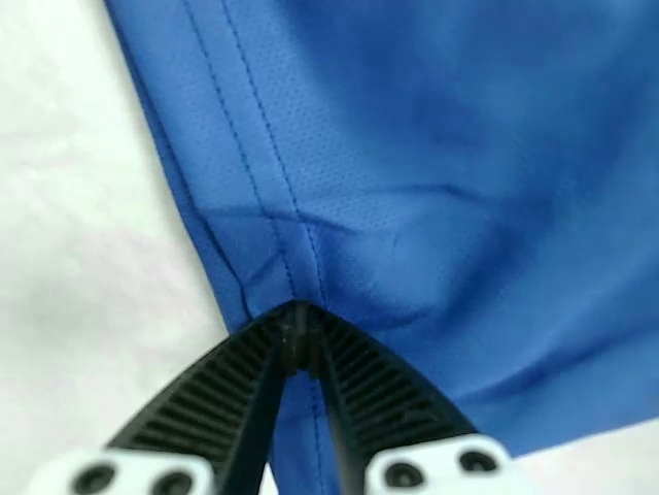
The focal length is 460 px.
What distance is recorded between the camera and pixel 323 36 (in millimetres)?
103

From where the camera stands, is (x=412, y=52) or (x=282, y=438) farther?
(x=282, y=438)

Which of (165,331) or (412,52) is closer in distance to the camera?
(412,52)

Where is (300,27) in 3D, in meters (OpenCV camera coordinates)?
(-0.006, -0.048, 0.102)

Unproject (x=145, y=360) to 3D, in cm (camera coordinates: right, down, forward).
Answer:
(-5.1, 3.2, 13.0)

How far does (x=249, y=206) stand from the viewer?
11.1 centimetres

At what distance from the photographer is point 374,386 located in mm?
89

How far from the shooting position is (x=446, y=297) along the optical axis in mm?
120

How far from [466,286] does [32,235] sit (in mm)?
113

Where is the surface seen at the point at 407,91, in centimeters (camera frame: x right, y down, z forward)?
(1.8, -3.6, 10.7)

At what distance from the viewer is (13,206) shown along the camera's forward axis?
0.119 m

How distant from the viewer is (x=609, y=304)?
0.119m

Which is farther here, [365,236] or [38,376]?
[38,376]

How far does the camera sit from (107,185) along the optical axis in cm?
11.6

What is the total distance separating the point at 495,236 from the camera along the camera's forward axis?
0.117m

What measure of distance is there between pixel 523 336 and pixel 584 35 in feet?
0.234

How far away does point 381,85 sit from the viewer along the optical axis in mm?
107

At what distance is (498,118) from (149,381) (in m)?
0.115

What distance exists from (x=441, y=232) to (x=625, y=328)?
0.180 feet

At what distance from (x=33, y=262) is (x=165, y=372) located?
4.5 cm

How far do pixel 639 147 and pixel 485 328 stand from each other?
5.5cm
